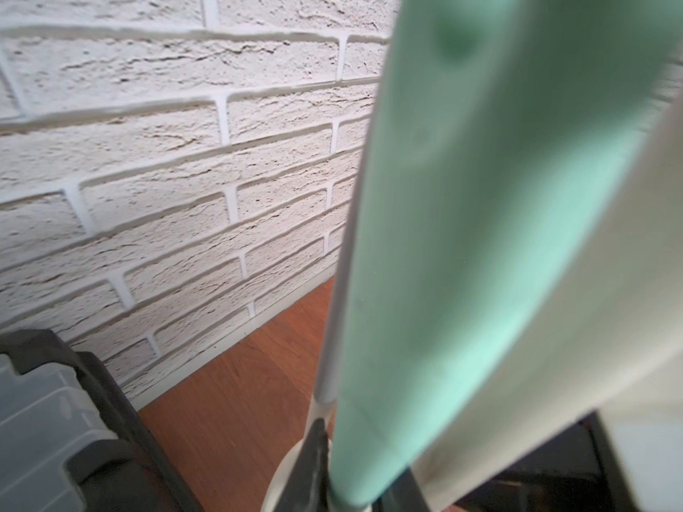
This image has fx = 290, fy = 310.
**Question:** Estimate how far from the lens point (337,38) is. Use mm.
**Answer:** roughly 334 mm

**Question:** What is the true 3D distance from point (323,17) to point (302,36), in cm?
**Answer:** roughly 3.2 cm

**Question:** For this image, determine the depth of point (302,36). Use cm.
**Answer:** roughly 30.2 cm

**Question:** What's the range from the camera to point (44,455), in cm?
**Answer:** roughly 16.7 cm

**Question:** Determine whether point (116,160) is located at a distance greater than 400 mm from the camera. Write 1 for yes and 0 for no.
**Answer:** 0

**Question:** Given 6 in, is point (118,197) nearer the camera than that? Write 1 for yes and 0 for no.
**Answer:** 0

